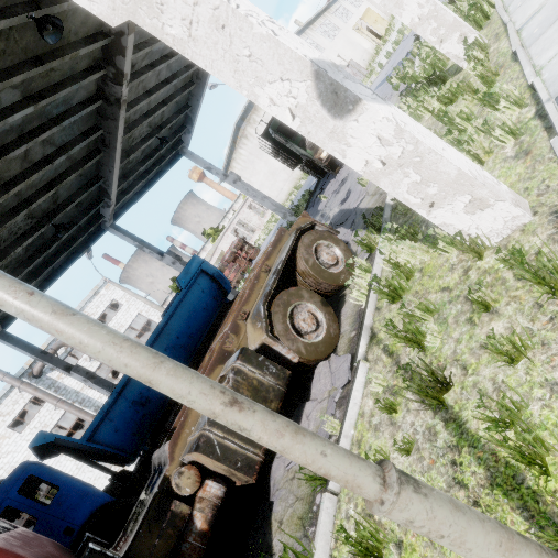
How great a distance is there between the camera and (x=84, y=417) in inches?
1050

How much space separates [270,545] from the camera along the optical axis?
4478 mm

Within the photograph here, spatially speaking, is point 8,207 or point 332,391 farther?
point 8,207

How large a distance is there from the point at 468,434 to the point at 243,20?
3.71 meters

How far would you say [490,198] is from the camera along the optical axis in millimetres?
3201

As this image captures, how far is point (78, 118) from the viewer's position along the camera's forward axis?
11.0 meters

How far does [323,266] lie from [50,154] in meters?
9.38

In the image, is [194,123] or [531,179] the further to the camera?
[194,123]

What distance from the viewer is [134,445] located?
8.63 m

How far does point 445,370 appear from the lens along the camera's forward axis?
3258 mm

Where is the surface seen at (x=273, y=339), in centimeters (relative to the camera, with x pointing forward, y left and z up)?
(528, 7, -89)

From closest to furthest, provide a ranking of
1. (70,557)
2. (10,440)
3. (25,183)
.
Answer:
(70,557), (25,183), (10,440)

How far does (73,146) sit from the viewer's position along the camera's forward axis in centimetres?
1108

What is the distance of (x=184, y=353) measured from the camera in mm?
10071

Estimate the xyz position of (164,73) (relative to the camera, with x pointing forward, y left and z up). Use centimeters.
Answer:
(1436, 472, 855)

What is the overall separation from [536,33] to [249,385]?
6.73m

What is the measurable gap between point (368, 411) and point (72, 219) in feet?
44.9

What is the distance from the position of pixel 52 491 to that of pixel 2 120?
67152mm

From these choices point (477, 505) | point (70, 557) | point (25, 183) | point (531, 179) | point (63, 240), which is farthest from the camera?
point (63, 240)

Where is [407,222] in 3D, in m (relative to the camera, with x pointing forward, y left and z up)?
(5.82, -2.17, 0.95)

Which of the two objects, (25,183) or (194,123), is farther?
(194,123)

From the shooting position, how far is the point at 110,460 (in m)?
9.38

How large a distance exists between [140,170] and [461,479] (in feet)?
56.1
